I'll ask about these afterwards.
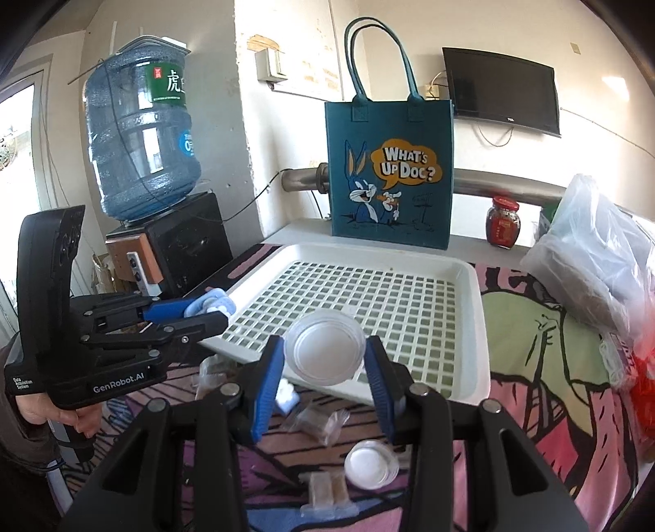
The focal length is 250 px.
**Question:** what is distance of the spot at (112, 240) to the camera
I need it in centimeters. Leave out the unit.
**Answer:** 41.2

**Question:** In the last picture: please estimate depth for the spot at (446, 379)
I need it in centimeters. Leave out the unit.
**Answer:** 19.8

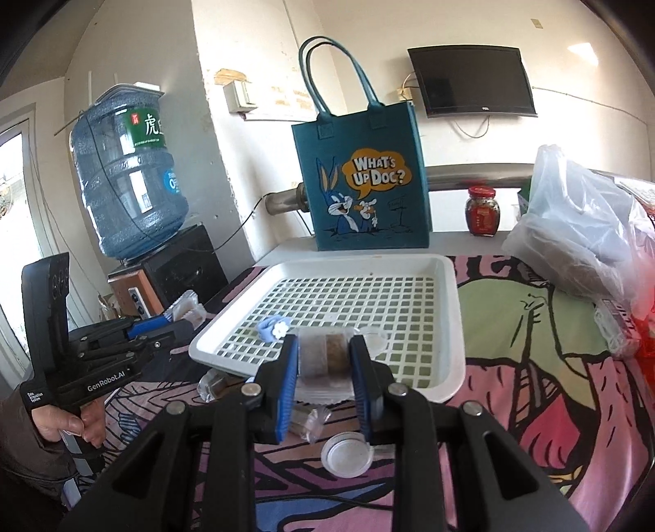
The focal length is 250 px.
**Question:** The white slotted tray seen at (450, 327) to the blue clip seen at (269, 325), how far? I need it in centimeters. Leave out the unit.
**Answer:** 20.9

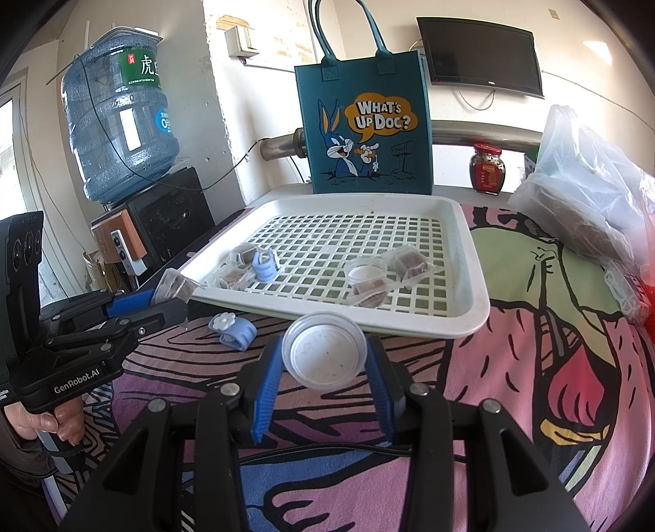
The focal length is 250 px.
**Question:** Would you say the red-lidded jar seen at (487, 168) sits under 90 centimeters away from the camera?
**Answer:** Yes.

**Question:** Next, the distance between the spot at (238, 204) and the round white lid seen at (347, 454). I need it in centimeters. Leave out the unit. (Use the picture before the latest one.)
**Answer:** 56.0

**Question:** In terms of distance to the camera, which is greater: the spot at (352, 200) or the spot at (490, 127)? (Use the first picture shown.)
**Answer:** spot at (490, 127)

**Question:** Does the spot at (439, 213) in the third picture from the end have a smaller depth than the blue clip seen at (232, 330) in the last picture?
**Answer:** No.

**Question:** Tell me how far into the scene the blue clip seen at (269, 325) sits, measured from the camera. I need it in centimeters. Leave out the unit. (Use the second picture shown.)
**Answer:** 30.4

